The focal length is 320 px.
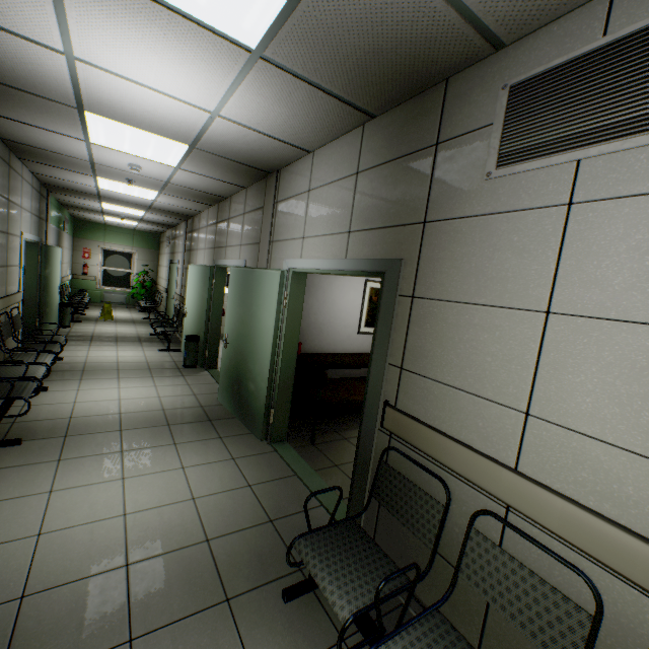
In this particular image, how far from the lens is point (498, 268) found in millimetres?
1695

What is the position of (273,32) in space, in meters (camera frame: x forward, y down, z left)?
(1.83, -1.65, 0.29)

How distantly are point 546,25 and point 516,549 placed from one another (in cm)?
252

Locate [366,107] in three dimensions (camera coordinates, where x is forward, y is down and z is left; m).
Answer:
(2.43, -1.62, -0.31)

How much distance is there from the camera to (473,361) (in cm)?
179

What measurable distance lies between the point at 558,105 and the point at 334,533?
99.7 inches

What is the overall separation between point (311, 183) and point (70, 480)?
3533 mm

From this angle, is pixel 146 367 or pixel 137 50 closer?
pixel 137 50

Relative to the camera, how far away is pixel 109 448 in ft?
11.0

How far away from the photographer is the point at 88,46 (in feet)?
7.04

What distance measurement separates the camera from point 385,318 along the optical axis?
2.32 m

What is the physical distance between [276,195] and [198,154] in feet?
3.29

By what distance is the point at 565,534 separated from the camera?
1.35m

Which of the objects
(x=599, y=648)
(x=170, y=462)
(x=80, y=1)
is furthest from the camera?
(x=170, y=462)

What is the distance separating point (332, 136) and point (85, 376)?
5236 millimetres

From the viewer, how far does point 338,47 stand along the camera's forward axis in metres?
1.86

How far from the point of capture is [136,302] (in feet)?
46.1

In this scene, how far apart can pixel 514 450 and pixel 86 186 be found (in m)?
8.12

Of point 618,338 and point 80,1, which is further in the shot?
point 80,1

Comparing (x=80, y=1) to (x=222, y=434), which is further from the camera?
(x=222, y=434)

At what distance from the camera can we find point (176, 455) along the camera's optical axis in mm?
3379

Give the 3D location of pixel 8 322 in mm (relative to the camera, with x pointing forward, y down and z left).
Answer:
(4820, -23, 4692)

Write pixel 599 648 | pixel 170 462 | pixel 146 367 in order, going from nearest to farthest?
pixel 599 648, pixel 170 462, pixel 146 367
